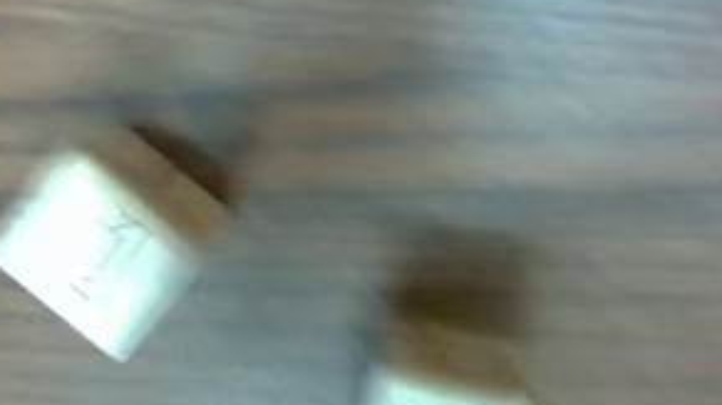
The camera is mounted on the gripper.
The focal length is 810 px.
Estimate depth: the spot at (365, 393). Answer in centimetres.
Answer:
About 18.3 centimetres.
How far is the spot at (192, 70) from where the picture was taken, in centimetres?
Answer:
About 16.8 centimetres.
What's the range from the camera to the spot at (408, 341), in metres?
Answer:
About 0.170 metres.
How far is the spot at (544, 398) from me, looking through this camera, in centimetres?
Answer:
About 18.1 centimetres.
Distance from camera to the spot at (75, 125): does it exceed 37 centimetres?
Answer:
No.
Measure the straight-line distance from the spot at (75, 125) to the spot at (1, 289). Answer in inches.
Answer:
About 1.7 inches.
